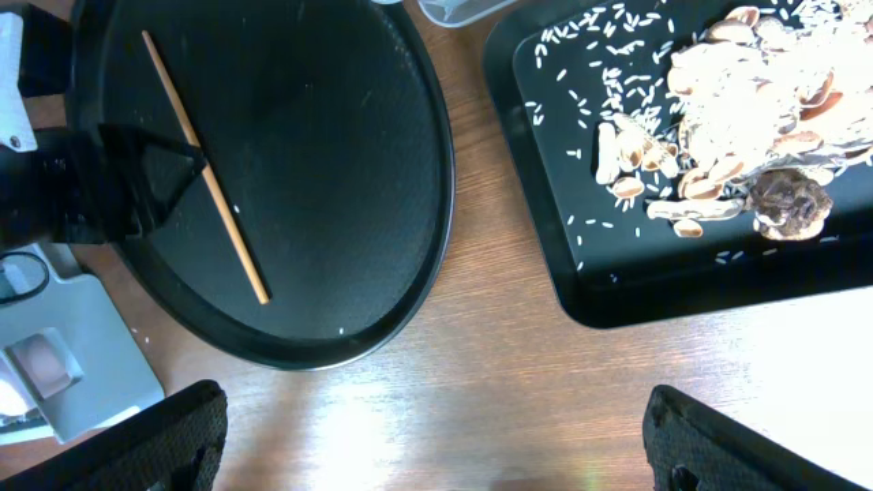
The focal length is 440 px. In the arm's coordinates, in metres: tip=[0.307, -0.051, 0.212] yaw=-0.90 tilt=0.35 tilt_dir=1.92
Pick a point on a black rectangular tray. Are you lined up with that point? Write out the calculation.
Black rectangular tray: at (649, 278)
Spot straight below the gripper: (538, 206)
Gap right in the image ≈ 0.072 m
Gap up in the image ≈ -0.047 m
Image right, in the arm's axes = (cos(yaw), sin(yaw)) = (cos(-0.90), sin(-0.90)) = (0.622, -0.783)
Image up, in the arm's axes = (-sin(yaw), cos(yaw)) = (0.783, 0.622)
Move = gap right × image right + gap up × image up = 0.072 × (0.622, -0.783) + (-0.047) × (0.783, 0.622) = (0.008, -0.086) m
New position = tip + move = (0.307, -0.051) + (0.008, -0.086) = (0.315, -0.137) m
Length of the move = √(0.008² + (-0.086)²) = 0.086 m
Lined up (within 0.02 m)? 0.086 ≥ 0.02, so no
